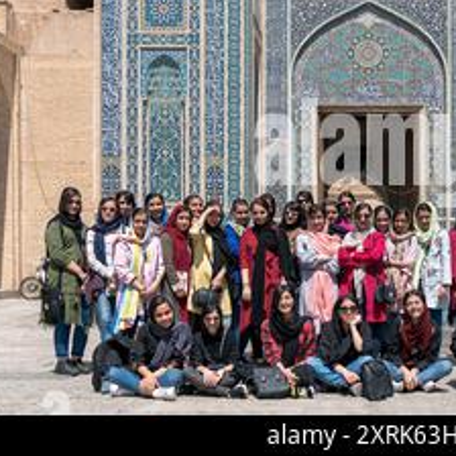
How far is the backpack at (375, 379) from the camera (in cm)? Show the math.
Edges: (377, 358), (377, 401)
Physical span ≈ 20.0 cm
Span in the image = 401 − 358 = 43 px
Focal length ≈ 1110 px
Distance = focal length × physical span ÷ span in the image = 1110 × 20.0 ÷ 43 = 516.3 cm
